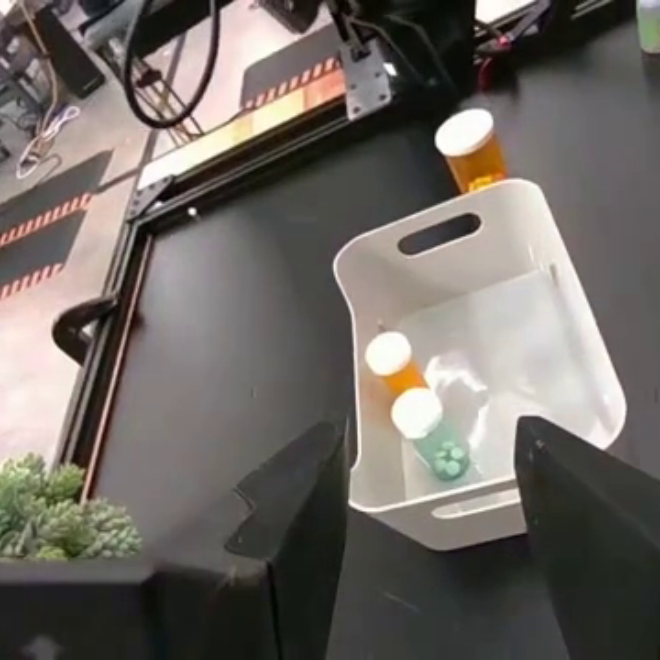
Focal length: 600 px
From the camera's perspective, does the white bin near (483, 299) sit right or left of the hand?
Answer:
right
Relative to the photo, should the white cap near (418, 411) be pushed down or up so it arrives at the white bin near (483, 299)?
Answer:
up
